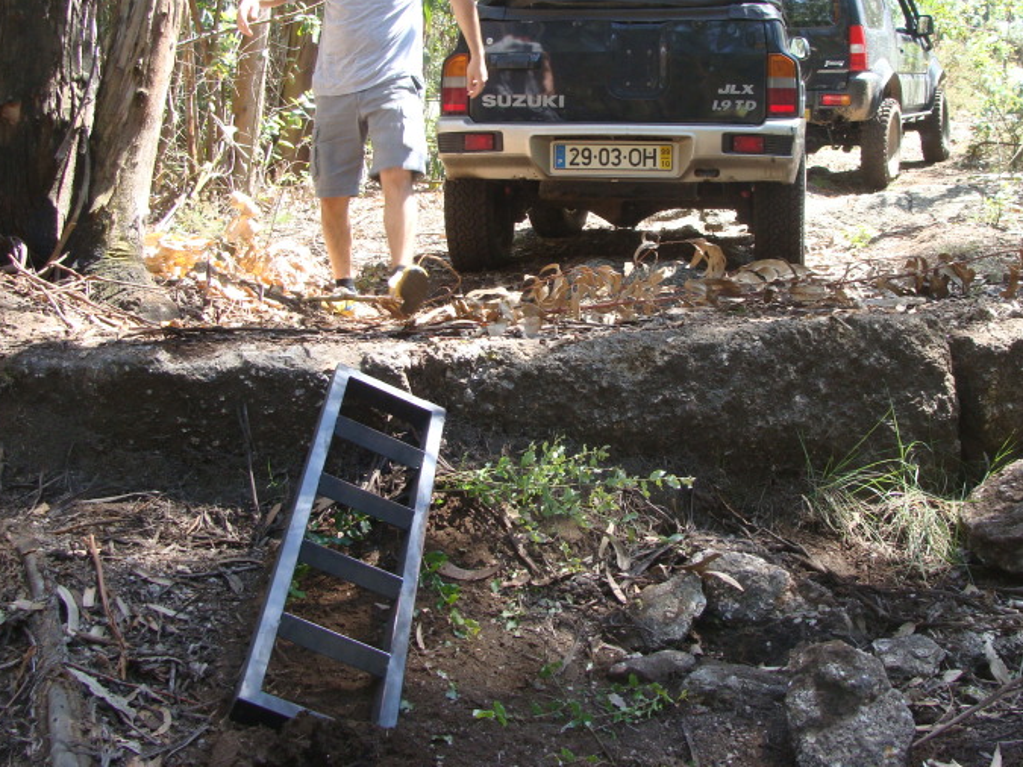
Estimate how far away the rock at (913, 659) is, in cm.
264.5
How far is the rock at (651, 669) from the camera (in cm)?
254.5
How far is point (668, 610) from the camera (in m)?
2.754
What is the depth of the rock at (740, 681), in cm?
248.0
